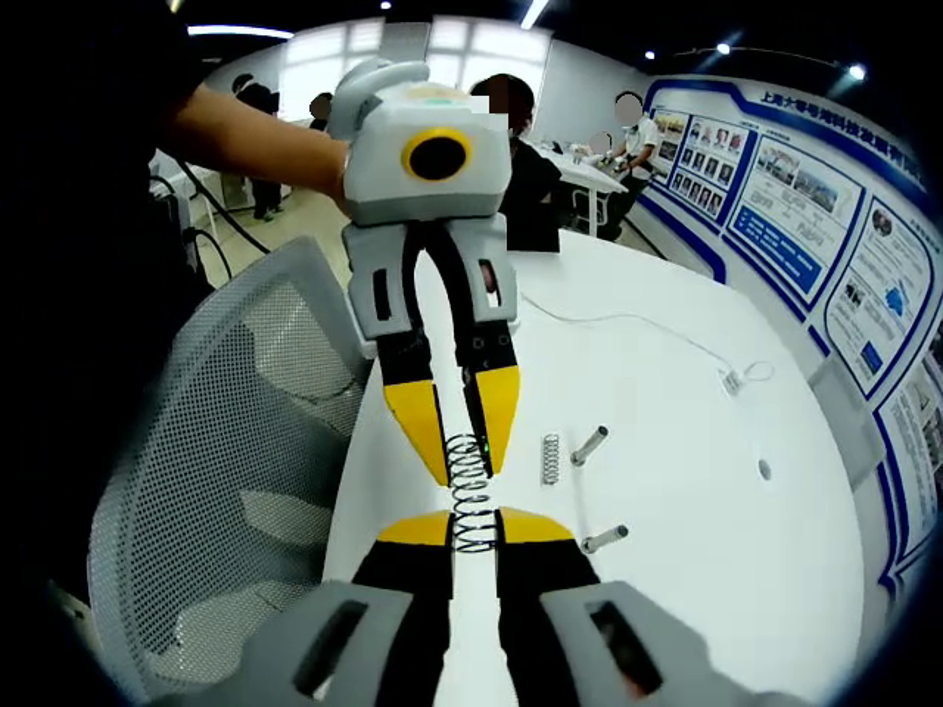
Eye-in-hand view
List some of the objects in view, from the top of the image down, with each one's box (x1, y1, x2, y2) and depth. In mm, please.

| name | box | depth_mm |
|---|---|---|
| silver metal rod | [570, 426, 609, 467] | 294 |
| silver metal spring | [541, 435, 560, 485] | 294 |
| silver metal rod | [581, 524, 629, 554] | 229 |

